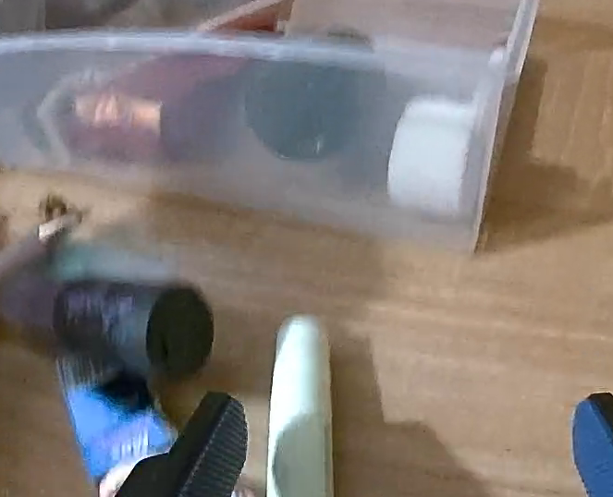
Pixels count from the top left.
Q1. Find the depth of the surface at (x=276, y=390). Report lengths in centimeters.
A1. 15 centimeters.

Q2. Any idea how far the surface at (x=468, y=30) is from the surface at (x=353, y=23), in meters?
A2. 0.07 meters.

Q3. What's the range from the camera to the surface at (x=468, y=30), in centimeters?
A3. 28 centimeters.

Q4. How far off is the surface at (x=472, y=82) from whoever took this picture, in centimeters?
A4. 14 centimeters.

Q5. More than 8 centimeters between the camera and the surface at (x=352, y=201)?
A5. Yep.

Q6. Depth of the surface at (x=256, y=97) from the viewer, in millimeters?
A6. 171 millimeters.

